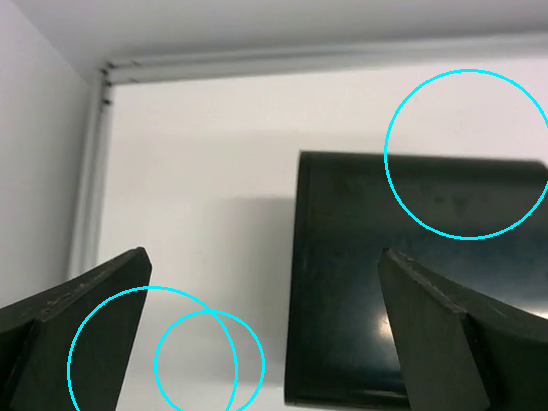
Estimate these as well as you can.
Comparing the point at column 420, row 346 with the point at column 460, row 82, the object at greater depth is the point at column 460, row 82.
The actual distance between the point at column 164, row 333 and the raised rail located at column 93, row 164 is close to 0.243 m.
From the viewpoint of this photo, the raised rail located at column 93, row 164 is 0.537 m away.
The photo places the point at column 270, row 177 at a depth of 0.503 m.
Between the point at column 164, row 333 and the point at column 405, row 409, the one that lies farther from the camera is the point at column 164, row 333.
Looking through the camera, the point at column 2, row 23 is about 0.482 m away.
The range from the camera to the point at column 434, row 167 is 0.298 m.
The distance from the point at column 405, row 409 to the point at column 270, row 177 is 0.306 m.
